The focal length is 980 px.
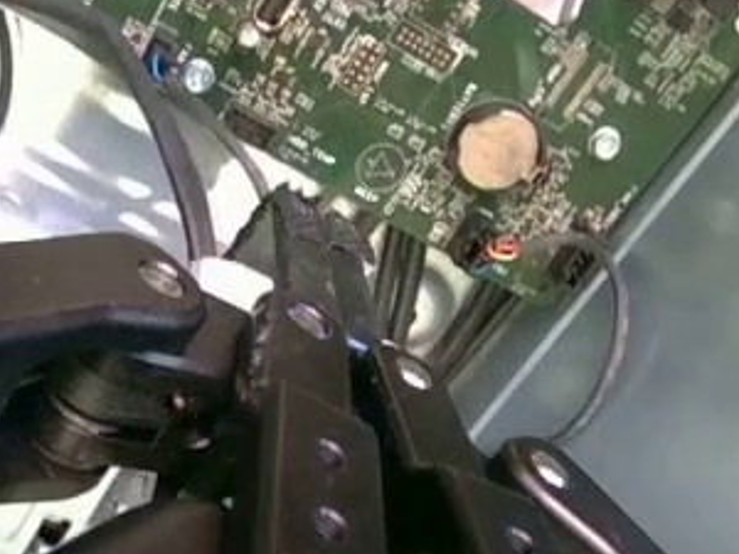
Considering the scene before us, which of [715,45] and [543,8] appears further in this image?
[715,45]

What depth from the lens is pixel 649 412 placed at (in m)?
0.271

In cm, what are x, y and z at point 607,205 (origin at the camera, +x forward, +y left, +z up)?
(25.9, -5.9, 1.8)

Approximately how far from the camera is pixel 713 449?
0.281m

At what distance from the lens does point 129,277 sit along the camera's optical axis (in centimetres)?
10.9

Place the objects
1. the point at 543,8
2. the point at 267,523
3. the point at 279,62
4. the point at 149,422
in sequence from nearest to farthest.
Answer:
the point at 267,523 < the point at 149,422 < the point at 543,8 < the point at 279,62

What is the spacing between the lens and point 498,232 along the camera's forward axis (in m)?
0.246

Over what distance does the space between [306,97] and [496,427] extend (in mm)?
100

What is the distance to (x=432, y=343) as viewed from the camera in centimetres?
28.8

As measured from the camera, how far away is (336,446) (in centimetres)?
9.5

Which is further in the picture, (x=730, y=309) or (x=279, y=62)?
(x=730, y=309)

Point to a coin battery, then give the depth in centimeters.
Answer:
(496, 144), 24.2 centimeters

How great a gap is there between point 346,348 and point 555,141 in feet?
0.459

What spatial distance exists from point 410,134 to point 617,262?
5.8cm

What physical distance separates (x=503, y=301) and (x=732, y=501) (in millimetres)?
87

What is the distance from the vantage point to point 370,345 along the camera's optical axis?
0.136 m

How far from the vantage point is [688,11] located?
24.0cm

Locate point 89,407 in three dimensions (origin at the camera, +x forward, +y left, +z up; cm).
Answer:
(10.5, 3.1, -1.4)
